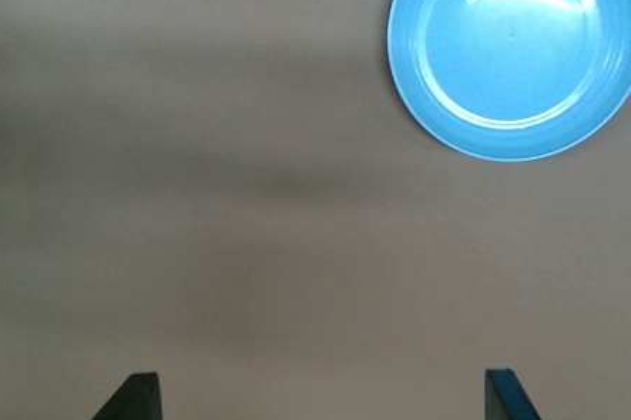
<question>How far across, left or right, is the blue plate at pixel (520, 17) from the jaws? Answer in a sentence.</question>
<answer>To be in line with the blue plate at pixel (520, 17), the fingertips should slide 14.0 cm right.</answer>
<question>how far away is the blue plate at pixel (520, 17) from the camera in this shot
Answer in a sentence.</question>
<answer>The camera is separated from the blue plate at pixel (520, 17) by 43.6 cm.</answer>
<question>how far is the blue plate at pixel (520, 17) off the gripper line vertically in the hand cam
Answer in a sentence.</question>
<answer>Aligning the fingers with the blue plate at pixel (520, 17), as seen in the wrist camera, takes a vertical move of 15.4 cm up.</answer>
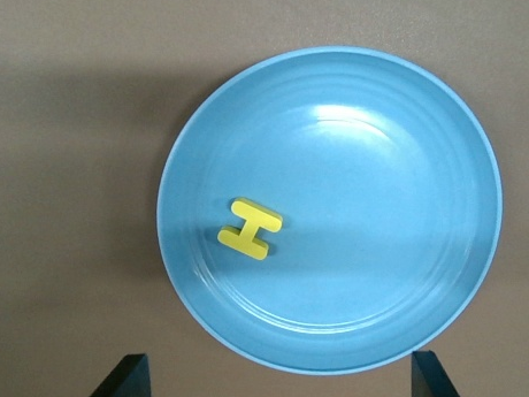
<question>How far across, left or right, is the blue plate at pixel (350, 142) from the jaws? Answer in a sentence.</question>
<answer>To be in line with the blue plate at pixel (350, 142), the fingertips should slide 3.5 cm right.</answer>
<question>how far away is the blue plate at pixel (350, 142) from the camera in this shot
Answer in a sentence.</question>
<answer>The camera is separated from the blue plate at pixel (350, 142) by 26.2 cm.</answer>
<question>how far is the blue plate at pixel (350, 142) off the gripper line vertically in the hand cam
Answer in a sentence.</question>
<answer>Aligning the fingers with the blue plate at pixel (350, 142), as seen in the wrist camera, takes a vertical move of 8.0 cm up.</answer>
